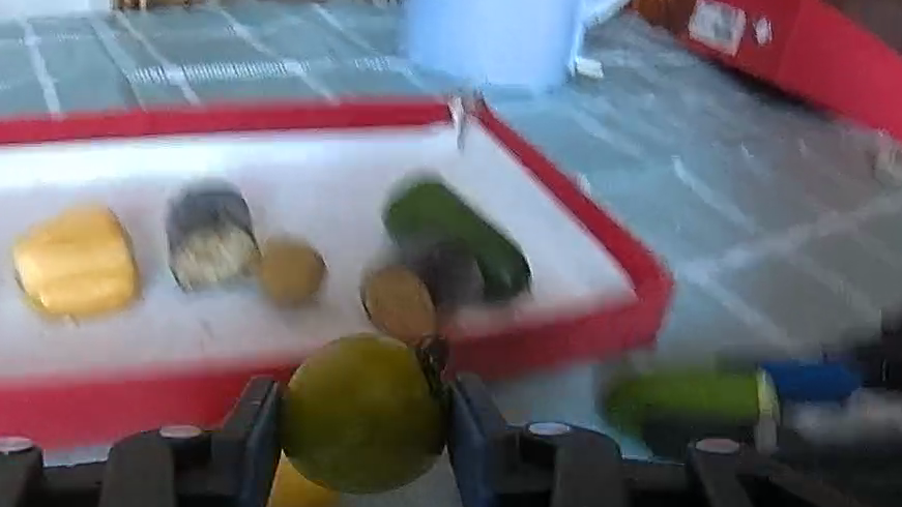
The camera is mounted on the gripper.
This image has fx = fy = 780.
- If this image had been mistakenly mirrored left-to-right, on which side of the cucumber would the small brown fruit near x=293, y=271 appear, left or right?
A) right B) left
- A
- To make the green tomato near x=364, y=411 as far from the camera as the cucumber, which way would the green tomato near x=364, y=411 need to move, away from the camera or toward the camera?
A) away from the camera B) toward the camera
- A
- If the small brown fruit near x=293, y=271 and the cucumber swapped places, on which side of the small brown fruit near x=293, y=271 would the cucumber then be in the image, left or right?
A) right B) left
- B
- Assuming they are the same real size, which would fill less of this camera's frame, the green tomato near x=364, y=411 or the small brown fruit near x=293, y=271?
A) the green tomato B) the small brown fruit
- B
